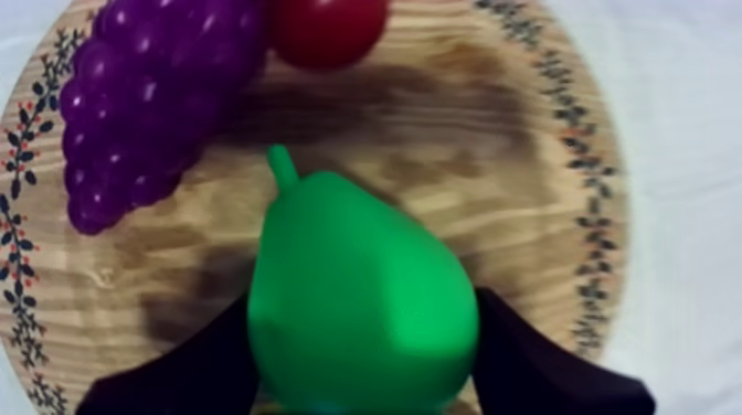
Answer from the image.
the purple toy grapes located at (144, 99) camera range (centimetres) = 11.5
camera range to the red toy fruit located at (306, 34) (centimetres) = 13.5
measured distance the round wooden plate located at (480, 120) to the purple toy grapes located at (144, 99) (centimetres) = 13.3
